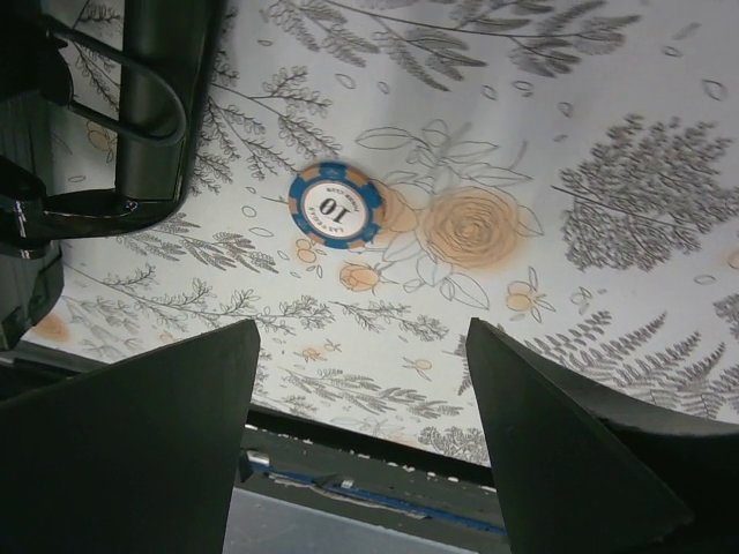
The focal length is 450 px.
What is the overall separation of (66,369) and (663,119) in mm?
393

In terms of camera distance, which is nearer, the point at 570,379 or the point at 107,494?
the point at 107,494

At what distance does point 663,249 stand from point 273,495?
365 millimetres

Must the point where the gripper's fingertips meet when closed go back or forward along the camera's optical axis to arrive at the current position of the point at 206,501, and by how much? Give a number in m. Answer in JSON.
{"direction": "back", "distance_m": 0.048}

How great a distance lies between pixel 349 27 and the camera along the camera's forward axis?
0.141 m

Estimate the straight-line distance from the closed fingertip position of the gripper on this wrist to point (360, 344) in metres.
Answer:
0.096

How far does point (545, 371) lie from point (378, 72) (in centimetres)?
10.7

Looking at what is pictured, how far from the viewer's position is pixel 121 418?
0.065 metres

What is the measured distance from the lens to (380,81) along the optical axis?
0.150 metres

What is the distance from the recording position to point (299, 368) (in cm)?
27.1

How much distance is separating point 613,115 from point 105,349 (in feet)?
1.056

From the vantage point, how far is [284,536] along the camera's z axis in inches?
18.52

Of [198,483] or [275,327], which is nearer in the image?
[198,483]

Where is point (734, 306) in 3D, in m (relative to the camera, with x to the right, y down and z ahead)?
(0.146, 0.011, 0.177)

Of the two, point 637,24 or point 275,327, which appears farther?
point 275,327

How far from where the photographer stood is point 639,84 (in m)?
0.134

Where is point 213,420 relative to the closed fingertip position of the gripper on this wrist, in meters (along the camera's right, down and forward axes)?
(-0.033, 0.015, -0.046)

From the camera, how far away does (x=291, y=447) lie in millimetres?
338

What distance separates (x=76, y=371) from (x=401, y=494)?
26.5 centimetres

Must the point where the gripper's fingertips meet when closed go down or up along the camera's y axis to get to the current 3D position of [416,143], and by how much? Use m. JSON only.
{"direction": "up", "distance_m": 0.066}

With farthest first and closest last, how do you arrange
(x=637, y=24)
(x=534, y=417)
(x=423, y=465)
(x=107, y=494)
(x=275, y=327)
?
(x=423, y=465)
(x=275, y=327)
(x=637, y=24)
(x=534, y=417)
(x=107, y=494)

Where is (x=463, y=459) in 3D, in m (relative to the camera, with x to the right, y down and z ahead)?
(0.064, 0.120, 0.299)

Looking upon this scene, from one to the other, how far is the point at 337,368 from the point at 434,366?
57mm

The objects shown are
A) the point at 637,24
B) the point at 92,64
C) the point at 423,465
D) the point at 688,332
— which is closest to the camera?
the point at 637,24

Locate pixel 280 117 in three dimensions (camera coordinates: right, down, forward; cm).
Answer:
(-3.2, -6.0, 16.7)

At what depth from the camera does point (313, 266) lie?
213 mm

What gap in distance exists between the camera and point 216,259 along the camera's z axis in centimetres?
22.4
